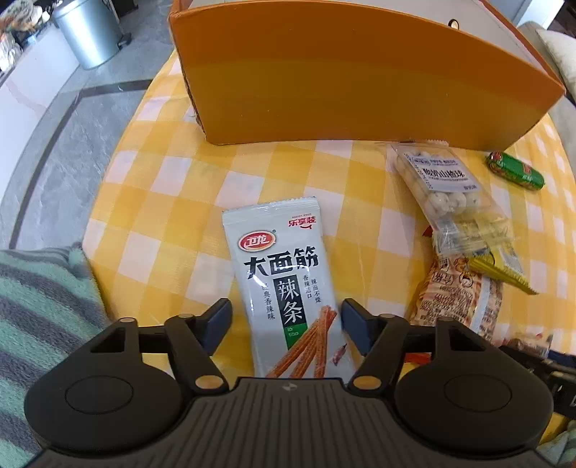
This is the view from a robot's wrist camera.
(1) Tell me how far into the scene the white snack packet at 284,288 sits, measured from the camera. [centimeters] Roughly is fine. Return JSON.
Solution: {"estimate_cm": 15}
(2) From this vantage point, how far off is the yellow checked tablecloth at 162,215? [centimeters] Roughly is fine. Return JSON.
Solution: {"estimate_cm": 17}
(3) Which has more distance from the camera: the surface at 76,248 or the surface at 466,235? Return JSON.
Solution: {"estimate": "surface at 76,248"}
(4) What distance is the orange box at 360,83 from the camera at? [centimeters] Roughly is fine. Return JSON.
Solution: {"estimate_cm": 14}
